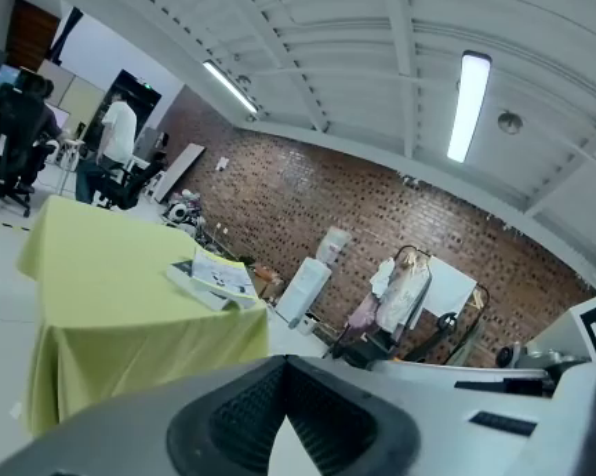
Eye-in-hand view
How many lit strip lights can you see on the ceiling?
I can see two lit strip lights on the ceiling.
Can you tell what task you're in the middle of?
No clear task is visible, as my gripper appears to be empty and isn't touching anything.
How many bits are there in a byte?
Eight bits
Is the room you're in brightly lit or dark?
The room is brightly lit.
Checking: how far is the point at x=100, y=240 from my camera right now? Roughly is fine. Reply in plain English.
The depth is 0.4 meters.
